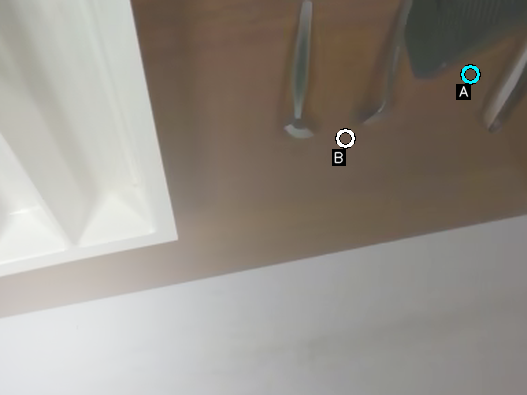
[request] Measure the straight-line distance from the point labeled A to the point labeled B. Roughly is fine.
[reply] 0.11 m
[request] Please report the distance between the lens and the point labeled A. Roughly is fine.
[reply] 0.41 m
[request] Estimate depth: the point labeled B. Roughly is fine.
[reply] 0.43 m
